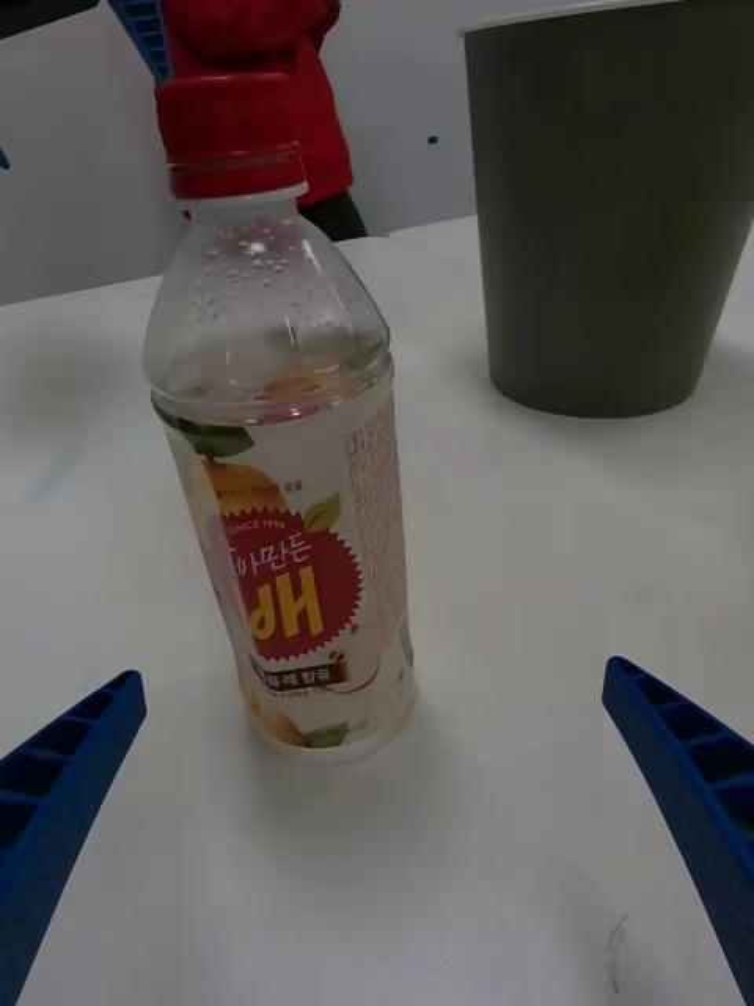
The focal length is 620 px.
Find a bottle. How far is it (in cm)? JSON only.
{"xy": [274, 393], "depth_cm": 14.6}
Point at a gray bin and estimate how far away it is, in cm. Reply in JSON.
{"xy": [613, 194], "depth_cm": 33.6}
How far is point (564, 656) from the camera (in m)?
0.257
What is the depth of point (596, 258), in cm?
36.1
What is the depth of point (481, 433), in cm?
42.4
